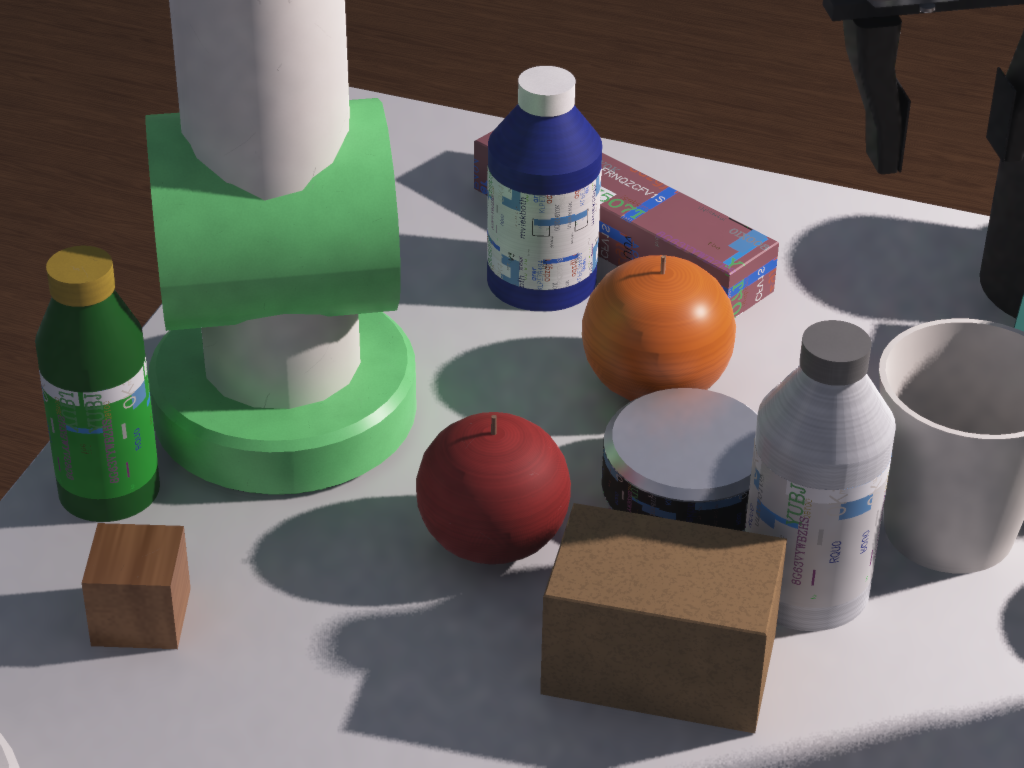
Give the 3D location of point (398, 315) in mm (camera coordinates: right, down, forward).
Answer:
(-62, -38, 1218)

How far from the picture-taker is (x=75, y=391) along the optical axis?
1.033 meters

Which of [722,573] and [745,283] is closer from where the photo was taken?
[722,573]

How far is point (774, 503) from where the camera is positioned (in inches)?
39.15

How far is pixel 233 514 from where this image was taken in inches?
42.87

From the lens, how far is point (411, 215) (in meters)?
1.294

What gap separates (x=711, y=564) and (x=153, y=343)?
0.371m

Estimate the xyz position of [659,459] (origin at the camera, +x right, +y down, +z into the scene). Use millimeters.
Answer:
(71, 36, 1072)

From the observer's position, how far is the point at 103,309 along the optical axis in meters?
1.021

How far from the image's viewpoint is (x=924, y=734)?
3.220 feet

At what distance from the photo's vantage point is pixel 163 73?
2.844 m

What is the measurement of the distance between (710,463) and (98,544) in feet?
0.959

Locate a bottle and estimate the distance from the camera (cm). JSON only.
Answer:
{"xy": [543, 197], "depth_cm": 117.5}

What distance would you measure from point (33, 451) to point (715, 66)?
1.084m

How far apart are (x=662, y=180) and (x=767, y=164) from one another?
4.572 feet

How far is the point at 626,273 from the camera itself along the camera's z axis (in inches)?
44.54

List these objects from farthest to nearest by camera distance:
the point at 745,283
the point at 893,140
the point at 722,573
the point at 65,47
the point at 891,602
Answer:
the point at 65,47, the point at 745,283, the point at 891,602, the point at 722,573, the point at 893,140

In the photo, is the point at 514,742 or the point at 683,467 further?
the point at 683,467

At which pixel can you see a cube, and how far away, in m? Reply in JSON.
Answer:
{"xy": [136, 586], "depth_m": 0.993}
